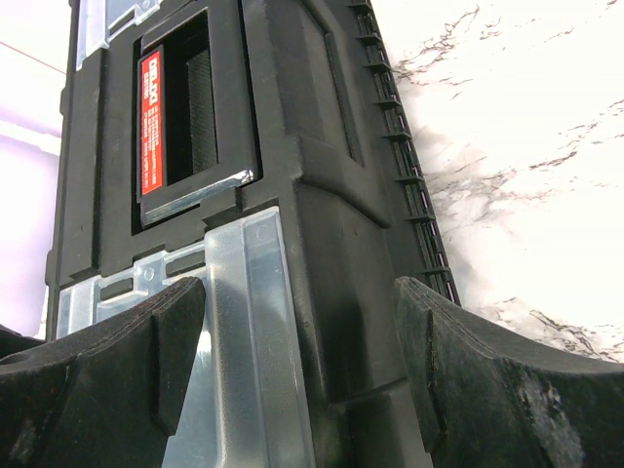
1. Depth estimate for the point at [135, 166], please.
19.2 cm.
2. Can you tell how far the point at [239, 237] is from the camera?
14.3 cm.
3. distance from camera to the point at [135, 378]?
9.0 cm.
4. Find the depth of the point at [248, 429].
12.2 cm.
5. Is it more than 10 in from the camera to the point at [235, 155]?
No.
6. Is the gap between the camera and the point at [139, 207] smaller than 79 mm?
No.
